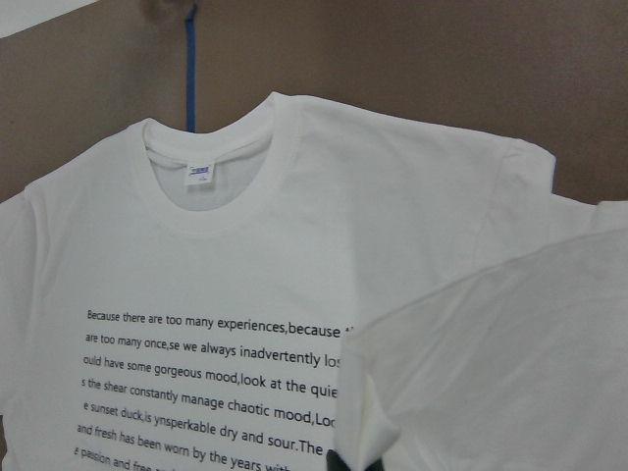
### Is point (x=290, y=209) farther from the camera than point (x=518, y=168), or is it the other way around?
point (x=290, y=209)

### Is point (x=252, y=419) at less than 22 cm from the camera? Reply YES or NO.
NO

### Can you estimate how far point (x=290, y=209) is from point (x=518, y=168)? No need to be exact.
roughly 17 cm

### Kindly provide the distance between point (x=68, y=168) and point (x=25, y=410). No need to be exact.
roughly 27 cm

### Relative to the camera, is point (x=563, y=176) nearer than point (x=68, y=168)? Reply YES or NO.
YES

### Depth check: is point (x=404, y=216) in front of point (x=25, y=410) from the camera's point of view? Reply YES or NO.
YES

